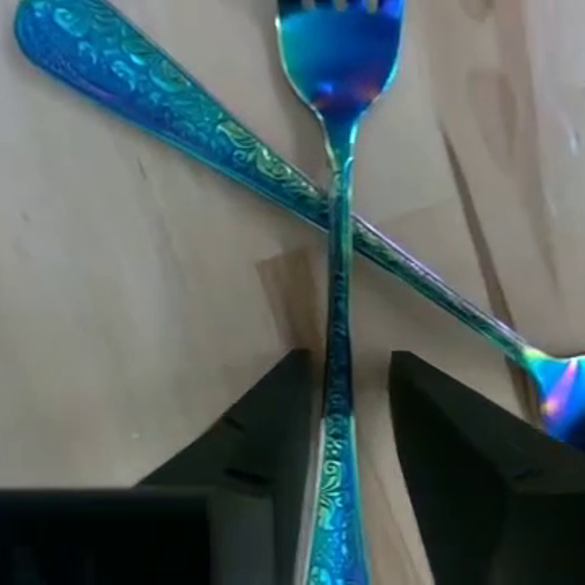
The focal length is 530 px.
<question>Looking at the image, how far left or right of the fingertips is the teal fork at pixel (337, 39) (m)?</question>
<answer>Left 0.006 metres.</answer>
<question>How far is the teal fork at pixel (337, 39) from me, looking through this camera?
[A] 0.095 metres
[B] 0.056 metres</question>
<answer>A</answer>
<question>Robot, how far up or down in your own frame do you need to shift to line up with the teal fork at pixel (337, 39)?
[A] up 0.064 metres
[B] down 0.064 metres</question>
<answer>A</answer>
